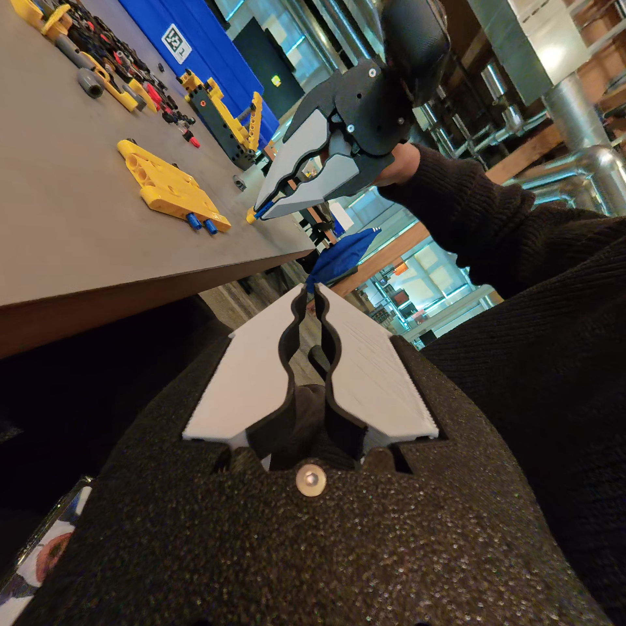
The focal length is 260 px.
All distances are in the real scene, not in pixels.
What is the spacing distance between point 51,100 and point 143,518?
0.534 feet

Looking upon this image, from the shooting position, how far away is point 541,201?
2.444 meters

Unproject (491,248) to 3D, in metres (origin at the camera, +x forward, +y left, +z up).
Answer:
(0.364, -0.247, 0.089)

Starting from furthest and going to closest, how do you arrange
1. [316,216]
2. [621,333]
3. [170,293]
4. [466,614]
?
[316,216] > [621,333] > [170,293] > [466,614]

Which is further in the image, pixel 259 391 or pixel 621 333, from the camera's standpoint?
pixel 621 333

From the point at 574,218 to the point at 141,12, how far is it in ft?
2.260

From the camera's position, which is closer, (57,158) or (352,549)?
(352,549)

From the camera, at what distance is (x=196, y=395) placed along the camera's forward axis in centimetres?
7.3

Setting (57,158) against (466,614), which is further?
(57,158)

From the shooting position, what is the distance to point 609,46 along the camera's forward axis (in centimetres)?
216.5

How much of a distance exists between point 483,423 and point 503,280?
39.0 cm

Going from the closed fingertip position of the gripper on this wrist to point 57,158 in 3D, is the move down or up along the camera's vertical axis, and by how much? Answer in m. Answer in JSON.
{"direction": "up", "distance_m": 0.041}

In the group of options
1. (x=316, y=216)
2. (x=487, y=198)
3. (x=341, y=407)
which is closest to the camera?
(x=341, y=407)

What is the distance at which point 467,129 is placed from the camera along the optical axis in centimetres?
365.7

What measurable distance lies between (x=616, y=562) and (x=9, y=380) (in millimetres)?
320

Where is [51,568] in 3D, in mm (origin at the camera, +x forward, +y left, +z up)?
(107, 107, -104)

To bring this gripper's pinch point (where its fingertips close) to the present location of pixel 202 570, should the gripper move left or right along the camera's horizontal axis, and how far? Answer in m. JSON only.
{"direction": "left", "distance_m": 0.017}

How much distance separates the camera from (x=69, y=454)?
144 mm

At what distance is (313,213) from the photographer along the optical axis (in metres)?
1.689

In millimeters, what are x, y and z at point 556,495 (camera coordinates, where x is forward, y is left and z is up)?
(154, -143, -107)

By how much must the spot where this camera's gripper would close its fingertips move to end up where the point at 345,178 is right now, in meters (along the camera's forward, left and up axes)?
(0.091, -0.030, 0.110)

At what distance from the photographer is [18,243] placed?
0.214ft

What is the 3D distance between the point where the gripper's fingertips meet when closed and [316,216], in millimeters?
1660

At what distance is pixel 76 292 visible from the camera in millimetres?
70

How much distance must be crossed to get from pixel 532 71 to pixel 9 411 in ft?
10.384

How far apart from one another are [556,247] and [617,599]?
0.325 metres

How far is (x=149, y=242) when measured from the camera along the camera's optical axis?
109 millimetres
